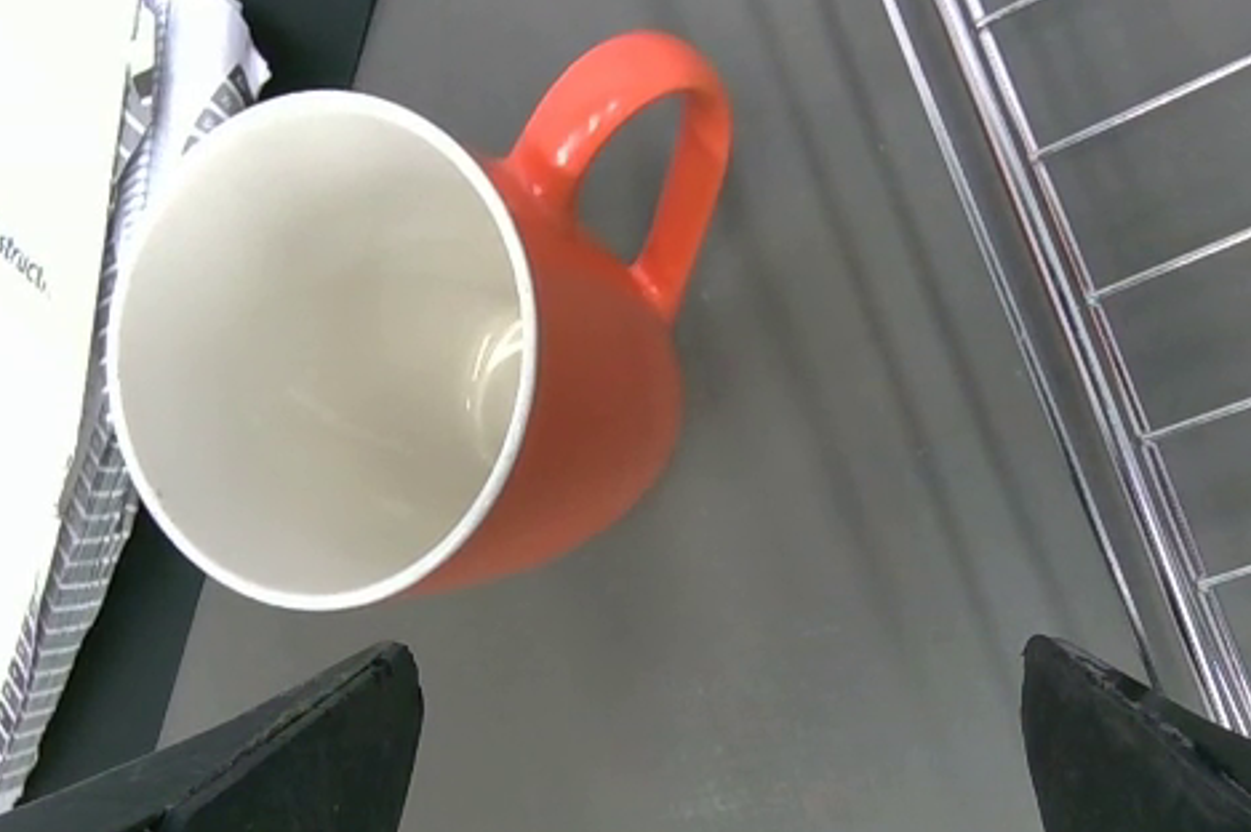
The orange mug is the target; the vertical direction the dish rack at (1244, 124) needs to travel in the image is down.
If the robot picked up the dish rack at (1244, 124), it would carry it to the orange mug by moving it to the left in the frame.
